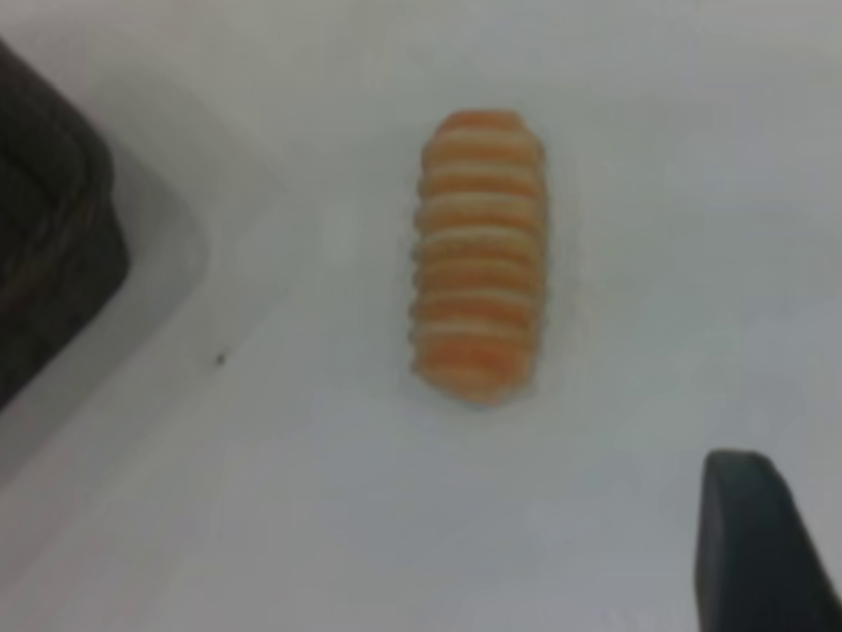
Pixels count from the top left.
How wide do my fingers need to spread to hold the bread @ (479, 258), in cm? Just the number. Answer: 6.2
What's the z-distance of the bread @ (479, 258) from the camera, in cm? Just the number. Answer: 44.2
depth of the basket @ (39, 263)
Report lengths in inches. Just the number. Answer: 17.7
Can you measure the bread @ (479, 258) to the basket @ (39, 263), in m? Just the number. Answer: 0.200
